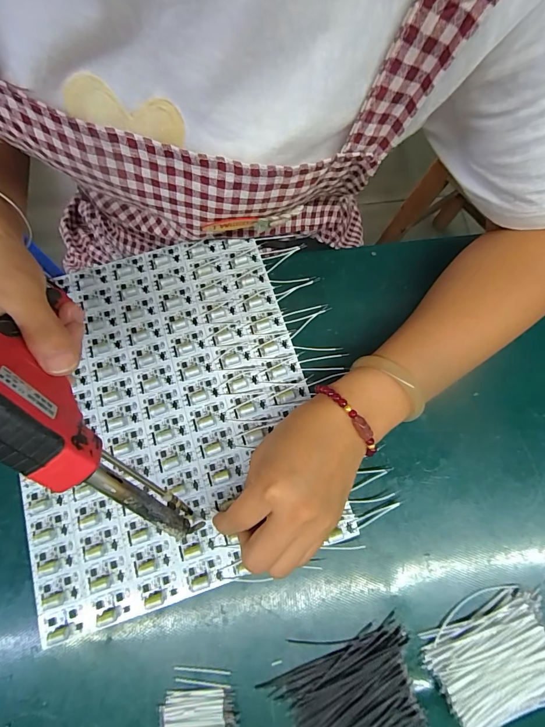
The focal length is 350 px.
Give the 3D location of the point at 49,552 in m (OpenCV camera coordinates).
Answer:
(-0.171, 0.145, 0.269)

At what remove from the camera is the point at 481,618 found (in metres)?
0.259

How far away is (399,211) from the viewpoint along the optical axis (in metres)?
0.830

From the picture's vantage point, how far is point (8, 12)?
6.53 inches

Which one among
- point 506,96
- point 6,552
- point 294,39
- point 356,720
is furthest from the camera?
point 6,552

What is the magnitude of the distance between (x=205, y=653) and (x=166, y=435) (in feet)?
0.519

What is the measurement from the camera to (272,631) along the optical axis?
25.7cm

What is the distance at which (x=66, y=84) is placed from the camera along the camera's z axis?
0.186 metres

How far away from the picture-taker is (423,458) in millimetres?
292

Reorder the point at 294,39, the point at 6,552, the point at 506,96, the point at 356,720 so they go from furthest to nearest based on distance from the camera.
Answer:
the point at 6,552 → the point at 356,720 → the point at 506,96 → the point at 294,39

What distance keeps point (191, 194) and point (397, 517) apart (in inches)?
11.10

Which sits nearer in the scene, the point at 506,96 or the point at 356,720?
the point at 506,96

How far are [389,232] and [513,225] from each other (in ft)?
2.216

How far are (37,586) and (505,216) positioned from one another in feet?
1.455

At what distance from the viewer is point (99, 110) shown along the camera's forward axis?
198 millimetres

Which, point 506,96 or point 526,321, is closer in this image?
point 506,96

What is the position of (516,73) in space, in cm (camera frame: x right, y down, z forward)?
(12.8, -15.2, 18.5)

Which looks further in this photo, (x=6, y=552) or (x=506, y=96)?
(x=6, y=552)

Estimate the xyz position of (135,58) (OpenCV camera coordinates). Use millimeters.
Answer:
(-69, -154, 178)

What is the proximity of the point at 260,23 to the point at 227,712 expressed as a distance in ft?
1.311

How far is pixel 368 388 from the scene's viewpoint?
9.83 inches

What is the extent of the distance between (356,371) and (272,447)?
0.271 ft

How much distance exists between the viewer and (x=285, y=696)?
0.808 feet
